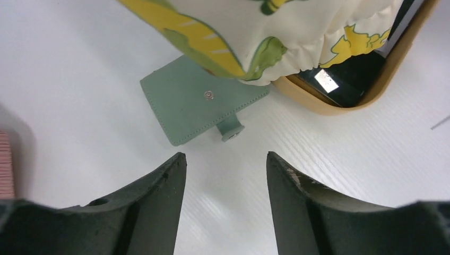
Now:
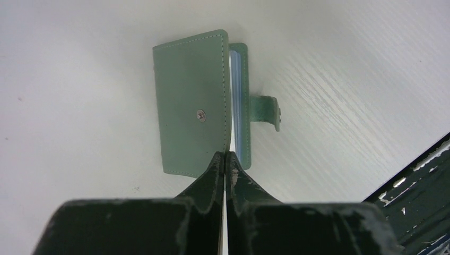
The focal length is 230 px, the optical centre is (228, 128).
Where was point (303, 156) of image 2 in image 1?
out of view
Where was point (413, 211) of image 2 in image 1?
out of view
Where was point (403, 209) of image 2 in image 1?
out of view
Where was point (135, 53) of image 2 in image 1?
[247, 178]
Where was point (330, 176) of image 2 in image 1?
out of view
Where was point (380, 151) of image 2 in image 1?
out of view
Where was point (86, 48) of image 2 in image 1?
[201, 170]
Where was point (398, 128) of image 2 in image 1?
out of view
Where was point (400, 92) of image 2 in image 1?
out of view
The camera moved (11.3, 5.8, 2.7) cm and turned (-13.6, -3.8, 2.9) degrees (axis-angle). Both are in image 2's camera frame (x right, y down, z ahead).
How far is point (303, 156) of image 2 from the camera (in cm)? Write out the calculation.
Same point in image 1: out of view, so can't triangulate
Depth: about 19.2 cm
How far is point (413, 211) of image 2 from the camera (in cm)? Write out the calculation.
Same point in image 1: out of view, so can't triangulate
Depth: about 18.7 cm
